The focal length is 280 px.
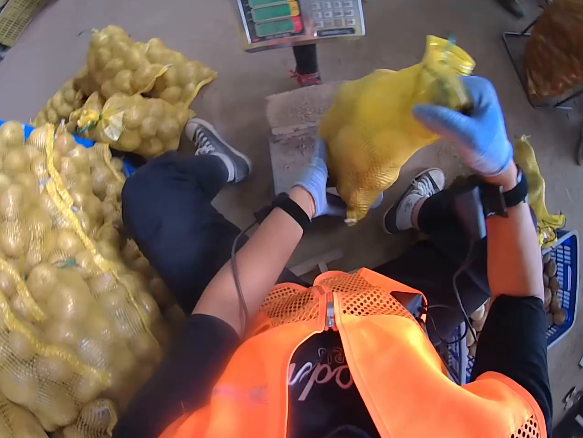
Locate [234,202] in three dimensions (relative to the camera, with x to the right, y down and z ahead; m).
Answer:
(-0.182, -0.053, 0.886)

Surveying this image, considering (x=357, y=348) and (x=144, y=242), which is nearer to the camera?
(x=357, y=348)

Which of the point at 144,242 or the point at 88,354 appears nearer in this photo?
the point at 88,354

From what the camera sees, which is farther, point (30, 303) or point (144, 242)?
point (144, 242)

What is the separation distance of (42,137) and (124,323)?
1.427ft

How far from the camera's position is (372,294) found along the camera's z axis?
0.335m

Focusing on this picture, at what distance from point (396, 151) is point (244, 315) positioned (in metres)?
0.322

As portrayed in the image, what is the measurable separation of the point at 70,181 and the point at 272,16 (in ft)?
1.835

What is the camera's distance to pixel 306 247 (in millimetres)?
864

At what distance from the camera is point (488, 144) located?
0.646 ft

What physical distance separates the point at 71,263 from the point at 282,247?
0.375 metres

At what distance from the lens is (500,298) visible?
286 millimetres

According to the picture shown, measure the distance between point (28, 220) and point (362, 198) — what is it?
0.581 meters

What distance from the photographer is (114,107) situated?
634mm

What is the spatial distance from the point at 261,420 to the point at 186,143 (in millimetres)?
829

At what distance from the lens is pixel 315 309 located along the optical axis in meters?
0.316

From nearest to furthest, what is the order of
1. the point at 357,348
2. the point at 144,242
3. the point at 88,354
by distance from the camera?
the point at 357,348 < the point at 88,354 < the point at 144,242

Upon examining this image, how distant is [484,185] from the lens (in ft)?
0.770

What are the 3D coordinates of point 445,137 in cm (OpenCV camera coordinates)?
(13.5, -6.9, 21.2)

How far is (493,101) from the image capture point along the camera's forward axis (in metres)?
0.188

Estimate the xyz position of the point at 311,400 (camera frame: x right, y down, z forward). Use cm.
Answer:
(2.4, 17.1, 23.0)

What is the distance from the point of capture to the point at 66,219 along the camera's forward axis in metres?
0.415

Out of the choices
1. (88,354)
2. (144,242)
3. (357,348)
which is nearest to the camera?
(357,348)
